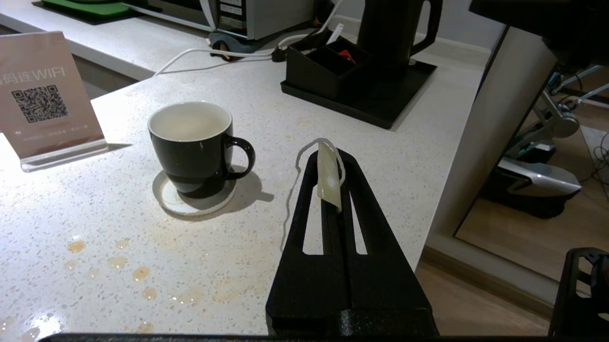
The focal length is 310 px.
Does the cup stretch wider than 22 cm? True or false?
False
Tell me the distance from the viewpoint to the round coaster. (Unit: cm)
38.4 cm
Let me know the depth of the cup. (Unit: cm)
37.8 cm
